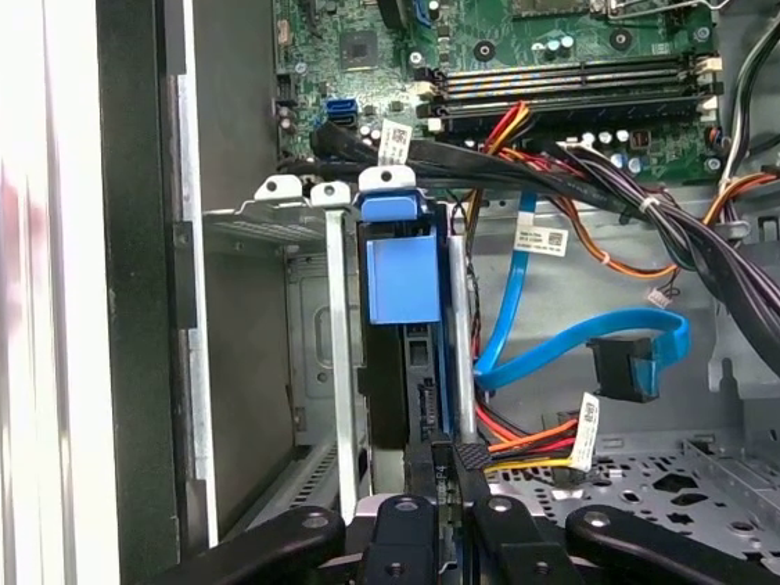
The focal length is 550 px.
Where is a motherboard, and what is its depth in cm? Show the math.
Position in the image: (421, 24)
Edge pixels: (277, 51), (714, 51)
Span in the image = 714 - 277 = 437 px
Real span ≈ 24.2 cm
Depth = focal length * real span / span in the image = 550 * 24.2 / 437 = 30.5 cm
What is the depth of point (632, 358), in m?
0.17
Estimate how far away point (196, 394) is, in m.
0.16
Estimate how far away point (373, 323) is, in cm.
16.8
